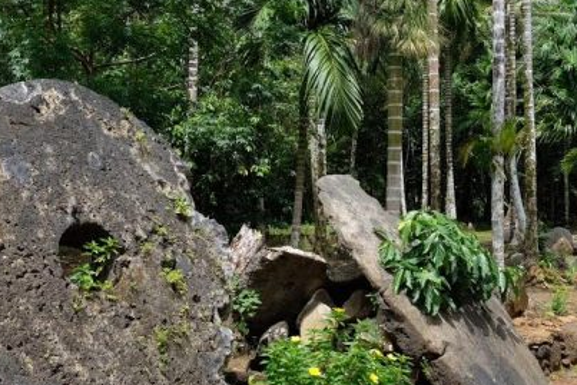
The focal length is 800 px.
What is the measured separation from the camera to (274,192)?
68.4ft

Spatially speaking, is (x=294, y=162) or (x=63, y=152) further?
(x=294, y=162)

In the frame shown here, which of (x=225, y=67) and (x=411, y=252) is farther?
(x=225, y=67)

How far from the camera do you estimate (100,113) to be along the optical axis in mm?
5497

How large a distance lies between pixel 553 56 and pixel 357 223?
2302 cm

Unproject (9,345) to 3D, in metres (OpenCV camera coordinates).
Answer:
(-1.56, 0.86, 4.31)

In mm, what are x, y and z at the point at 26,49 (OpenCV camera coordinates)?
(-2963, -1629, 8779)

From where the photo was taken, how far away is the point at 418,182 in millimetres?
34106

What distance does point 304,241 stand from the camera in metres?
18.0

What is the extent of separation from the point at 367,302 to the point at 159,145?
2313 millimetres

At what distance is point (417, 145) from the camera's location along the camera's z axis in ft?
109

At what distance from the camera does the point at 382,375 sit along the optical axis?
509 centimetres

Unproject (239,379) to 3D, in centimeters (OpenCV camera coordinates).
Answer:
(-36, 138, 583)

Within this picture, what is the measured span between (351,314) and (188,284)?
6.51 feet

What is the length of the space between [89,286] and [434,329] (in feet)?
9.79

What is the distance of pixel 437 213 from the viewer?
24.2 feet

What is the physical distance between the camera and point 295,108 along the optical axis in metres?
16.7

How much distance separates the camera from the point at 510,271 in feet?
30.0

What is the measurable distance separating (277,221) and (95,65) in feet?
49.4

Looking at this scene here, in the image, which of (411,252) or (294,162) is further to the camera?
(294,162)

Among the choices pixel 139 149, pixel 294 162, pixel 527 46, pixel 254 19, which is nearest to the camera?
pixel 139 149

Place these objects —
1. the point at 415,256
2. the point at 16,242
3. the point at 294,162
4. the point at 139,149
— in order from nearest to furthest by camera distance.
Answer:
the point at 16,242 → the point at 139,149 → the point at 415,256 → the point at 294,162

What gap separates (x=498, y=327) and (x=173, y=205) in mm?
3311
